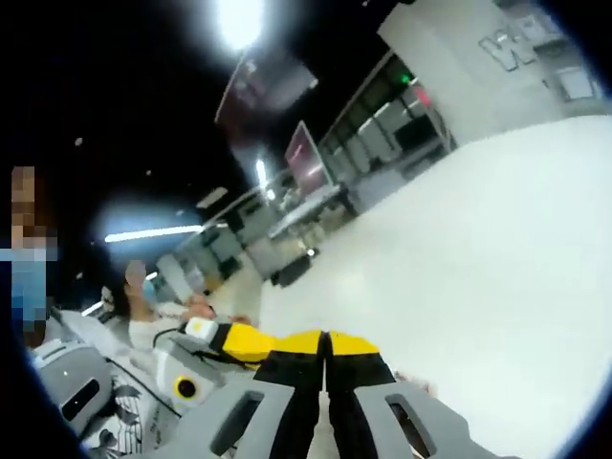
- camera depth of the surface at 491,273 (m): 0.151
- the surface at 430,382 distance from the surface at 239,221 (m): 4.761
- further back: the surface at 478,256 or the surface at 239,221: surface at 239,221
